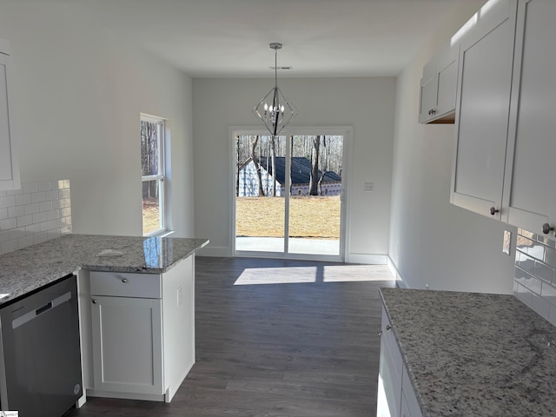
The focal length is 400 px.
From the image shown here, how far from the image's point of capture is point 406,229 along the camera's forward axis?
4.77 metres

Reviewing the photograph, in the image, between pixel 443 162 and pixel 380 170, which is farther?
pixel 380 170

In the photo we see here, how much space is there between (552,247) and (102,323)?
2347 mm

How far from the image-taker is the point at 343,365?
9.87ft

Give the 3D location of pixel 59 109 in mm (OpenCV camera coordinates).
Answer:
(-1675, -763, 3082)

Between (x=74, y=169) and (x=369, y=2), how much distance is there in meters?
2.65

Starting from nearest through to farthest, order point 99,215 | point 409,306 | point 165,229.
point 409,306
point 99,215
point 165,229

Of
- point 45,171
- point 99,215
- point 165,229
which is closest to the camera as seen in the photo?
point 45,171

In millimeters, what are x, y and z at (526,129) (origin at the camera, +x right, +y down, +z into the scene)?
(772, -247, 1247)

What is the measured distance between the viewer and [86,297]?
2.38 metres

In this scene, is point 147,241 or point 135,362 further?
point 147,241

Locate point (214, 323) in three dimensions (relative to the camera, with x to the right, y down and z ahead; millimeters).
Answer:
(-594, 1071, 3740)

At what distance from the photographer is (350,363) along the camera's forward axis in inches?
119

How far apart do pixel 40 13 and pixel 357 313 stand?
3.68m

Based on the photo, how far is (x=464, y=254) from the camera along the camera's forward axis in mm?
2809

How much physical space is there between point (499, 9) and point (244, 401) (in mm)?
2449

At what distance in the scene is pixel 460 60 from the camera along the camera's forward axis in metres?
1.76

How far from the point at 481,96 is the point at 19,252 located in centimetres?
274

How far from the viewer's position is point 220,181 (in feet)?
20.6

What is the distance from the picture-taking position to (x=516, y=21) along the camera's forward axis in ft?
4.31

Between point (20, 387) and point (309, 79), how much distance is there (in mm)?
5137

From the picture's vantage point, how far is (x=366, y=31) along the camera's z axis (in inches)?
146
